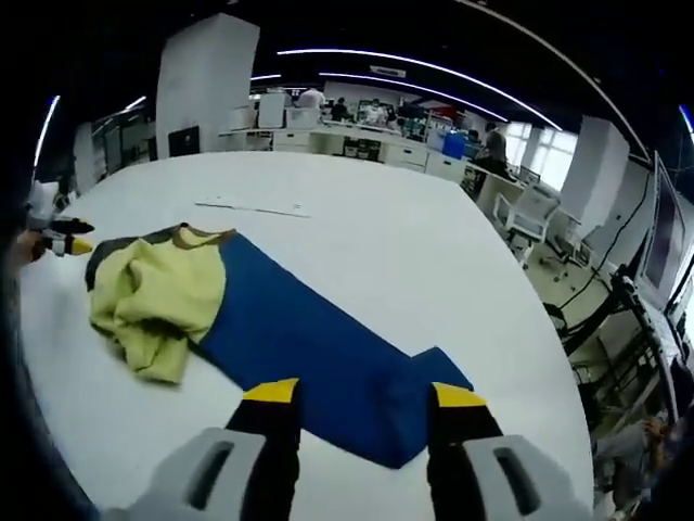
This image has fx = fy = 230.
<question>Compute the depth of the spot at pixel (207, 251) in camera coordinates.
[A] 28.6 centimeters
[B] 11.9 centimeters
[C] 18.4 centimeters
[D] 44.3 centimeters</question>
<answer>[A]</answer>
<question>Work out how far the spot at pixel (374, 357) is from the camera's viewpoint.
[A] 21.3 centimeters
[B] 12.5 centimeters</question>
<answer>[A]</answer>
<question>What's the depth to the spot at pixel (326, 391)?
[A] 18.0 centimeters
[B] 10.9 centimeters</question>
<answer>[A]</answer>
<question>Give the depth of the spot at pixel (462, 150) relative to the camera.
[A] 193.3 centimeters
[B] 335.5 centimeters</question>
<answer>[A]</answer>
<question>depth of the spot at pixel (227, 415)
[A] 14.1 centimeters
[B] 22.9 centimeters</question>
<answer>[A]</answer>
<question>what's the real distance the spot at pixel (207, 251) to the spot at pixel (476, 423)
[A] 36.2 centimeters
[B] 17.9 centimeters</question>
<answer>[A]</answer>
<question>which is deeper the spot at pixel (214, 220) or the spot at pixel (476, 423)
[A] the spot at pixel (214, 220)
[B] the spot at pixel (476, 423)</question>
<answer>[A]</answer>
